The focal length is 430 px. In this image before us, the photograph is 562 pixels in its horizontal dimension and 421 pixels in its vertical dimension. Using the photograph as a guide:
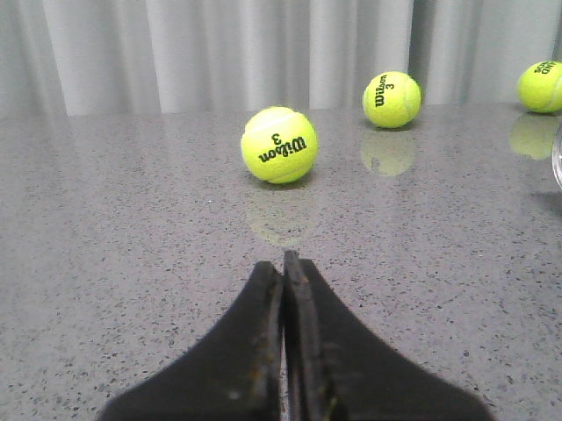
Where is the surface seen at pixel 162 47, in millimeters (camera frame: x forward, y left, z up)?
(619, 170, 205)

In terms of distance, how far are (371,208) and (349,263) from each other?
0.266ft

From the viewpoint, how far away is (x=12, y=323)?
23.5 centimetres

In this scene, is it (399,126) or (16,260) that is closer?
(16,260)

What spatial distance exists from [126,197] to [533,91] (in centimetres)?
50.5

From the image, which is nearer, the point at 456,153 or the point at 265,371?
the point at 265,371

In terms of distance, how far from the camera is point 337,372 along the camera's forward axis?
0.067 metres

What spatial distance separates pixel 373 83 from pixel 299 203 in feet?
0.788

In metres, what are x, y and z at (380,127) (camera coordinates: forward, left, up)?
(0.546, -0.125, 0.080)

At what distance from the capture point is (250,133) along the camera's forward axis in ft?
1.211

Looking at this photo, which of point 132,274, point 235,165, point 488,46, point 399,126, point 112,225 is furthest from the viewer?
point 488,46

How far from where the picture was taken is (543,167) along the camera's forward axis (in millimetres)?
401

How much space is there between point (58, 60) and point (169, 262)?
1.577ft

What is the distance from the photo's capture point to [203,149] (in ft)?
1.628

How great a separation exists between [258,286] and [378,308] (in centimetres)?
14.7

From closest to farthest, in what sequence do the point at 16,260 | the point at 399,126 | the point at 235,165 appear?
the point at 16,260
the point at 235,165
the point at 399,126

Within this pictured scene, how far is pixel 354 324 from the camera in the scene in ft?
0.274

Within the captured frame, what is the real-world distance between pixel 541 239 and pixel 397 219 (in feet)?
0.306

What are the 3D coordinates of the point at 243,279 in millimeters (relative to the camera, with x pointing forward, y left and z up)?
(262, 23, -54)

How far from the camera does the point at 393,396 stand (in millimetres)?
60

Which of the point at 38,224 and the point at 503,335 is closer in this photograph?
the point at 503,335

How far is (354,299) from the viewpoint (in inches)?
9.45

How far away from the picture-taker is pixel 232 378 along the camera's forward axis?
0.065 meters
